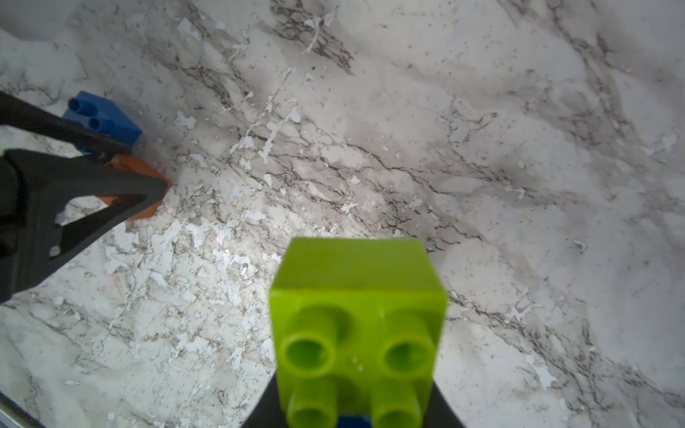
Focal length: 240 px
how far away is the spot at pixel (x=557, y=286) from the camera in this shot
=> 187 millimetres
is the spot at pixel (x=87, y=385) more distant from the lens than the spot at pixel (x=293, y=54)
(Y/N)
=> Y
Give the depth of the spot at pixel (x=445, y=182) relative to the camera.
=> 179 millimetres
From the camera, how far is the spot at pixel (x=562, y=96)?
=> 172 millimetres
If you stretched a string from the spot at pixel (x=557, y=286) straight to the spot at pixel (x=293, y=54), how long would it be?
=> 257 millimetres
